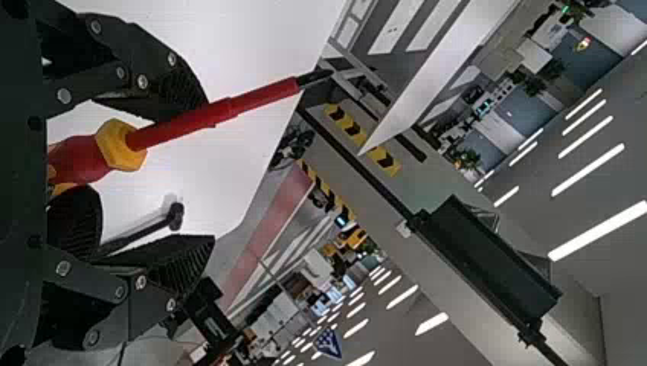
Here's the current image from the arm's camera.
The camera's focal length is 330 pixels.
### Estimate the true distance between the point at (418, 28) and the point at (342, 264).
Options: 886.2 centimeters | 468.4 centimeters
886.2 centimeters

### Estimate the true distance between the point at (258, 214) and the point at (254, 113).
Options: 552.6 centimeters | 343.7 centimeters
343.7 centimeters

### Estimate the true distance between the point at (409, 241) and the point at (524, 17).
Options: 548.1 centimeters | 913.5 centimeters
548.1 centimeters

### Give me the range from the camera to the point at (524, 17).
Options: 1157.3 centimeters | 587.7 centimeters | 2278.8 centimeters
587.7 centimeters

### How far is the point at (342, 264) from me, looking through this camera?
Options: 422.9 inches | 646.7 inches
422.9 inches

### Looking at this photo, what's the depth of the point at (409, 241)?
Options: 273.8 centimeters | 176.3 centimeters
273.8 centimeters

